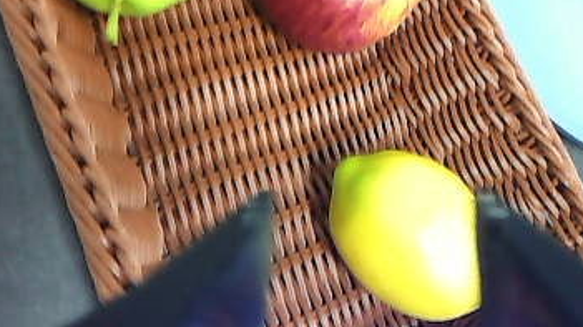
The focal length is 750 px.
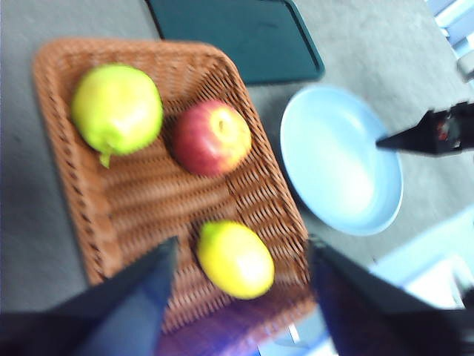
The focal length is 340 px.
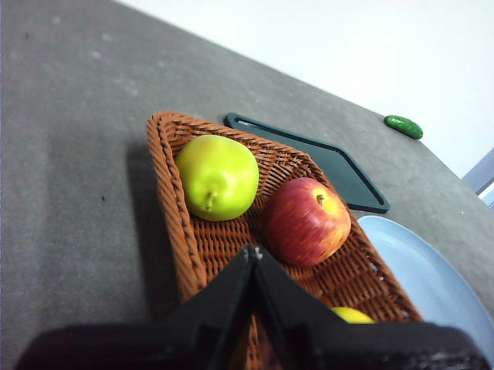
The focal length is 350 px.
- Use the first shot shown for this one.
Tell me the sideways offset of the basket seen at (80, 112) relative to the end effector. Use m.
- Left 0.099 meters.
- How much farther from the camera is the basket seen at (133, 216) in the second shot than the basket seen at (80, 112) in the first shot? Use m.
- 0.057 meters.
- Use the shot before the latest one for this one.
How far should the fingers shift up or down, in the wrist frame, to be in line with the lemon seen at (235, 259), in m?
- Down 0.093 meters.
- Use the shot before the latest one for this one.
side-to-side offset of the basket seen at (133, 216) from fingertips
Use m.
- Left 0.101 meters.
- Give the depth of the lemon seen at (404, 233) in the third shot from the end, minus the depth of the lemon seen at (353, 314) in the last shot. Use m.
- 0.047 meters.
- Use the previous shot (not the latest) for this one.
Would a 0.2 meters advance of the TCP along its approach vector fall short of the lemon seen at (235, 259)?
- Nope.
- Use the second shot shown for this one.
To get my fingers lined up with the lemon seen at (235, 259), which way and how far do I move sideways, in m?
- Left 0.006 meters.
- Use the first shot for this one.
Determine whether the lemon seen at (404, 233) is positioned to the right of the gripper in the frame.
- Yep.
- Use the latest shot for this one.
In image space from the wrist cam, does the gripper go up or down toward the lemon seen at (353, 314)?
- Down.
